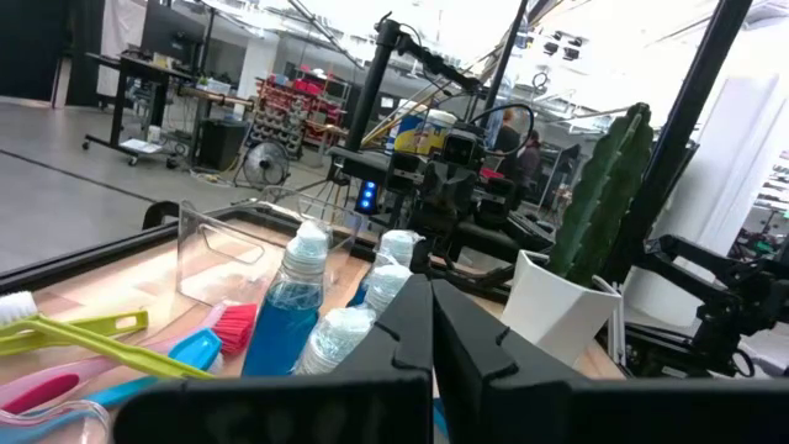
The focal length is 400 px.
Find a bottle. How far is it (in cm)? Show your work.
Position in the image: (286, 321)
Opposite edges: (266, 294), (317, 313)
Size in pixels = √((317 - 266)² + (313 - 294)²) = 54 px
Physical size ≈ 4.1 cm
Depth = focal length · physical size / size in pixels = 400 · 4.1 / 54 = 30.4 cm
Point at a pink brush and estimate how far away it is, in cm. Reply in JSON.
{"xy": [42, 386], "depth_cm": 27.3}
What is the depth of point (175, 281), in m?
0.48
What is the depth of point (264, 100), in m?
3.78
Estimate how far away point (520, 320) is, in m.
0.55
